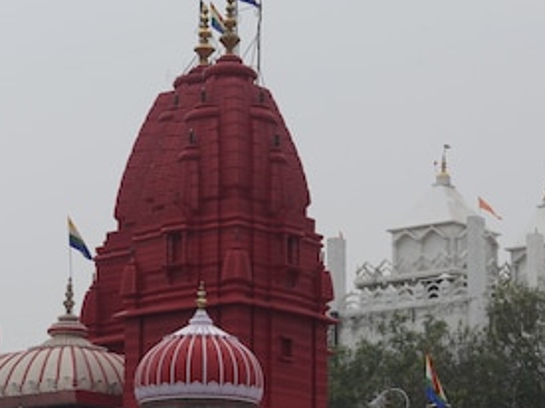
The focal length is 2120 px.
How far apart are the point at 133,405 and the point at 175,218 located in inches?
271

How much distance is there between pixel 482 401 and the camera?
79.0 meters

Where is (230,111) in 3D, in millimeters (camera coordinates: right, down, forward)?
(-1250, -2767, 63654)

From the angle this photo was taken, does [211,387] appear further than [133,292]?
No

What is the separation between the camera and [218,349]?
5264 cm

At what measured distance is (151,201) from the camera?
66207 mm

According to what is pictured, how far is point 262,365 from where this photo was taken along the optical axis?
2398 inches

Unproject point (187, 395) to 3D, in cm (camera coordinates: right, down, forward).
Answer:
(-208, 467, 5209)

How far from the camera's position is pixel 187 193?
208ft

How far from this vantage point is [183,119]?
6689cm

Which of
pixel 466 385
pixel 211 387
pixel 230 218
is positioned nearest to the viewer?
pixel 211 387

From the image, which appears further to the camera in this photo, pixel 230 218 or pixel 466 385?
pixel 466 385

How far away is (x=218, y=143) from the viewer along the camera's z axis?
63.5 m

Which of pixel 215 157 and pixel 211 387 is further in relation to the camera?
pixel 215 157

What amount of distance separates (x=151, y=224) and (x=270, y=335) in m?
5.74

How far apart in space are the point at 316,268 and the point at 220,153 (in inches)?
185

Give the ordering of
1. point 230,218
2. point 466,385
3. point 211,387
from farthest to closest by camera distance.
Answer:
point 466,385 → point 230,218 → point 211,387

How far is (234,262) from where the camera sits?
61330mm

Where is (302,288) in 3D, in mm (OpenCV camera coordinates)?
(895, 2530, 63807)

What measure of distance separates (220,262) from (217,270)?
0.85 feet

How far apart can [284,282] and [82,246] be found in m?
9.76

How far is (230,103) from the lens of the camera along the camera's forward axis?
209 feet

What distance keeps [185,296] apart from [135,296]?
6.70 ft
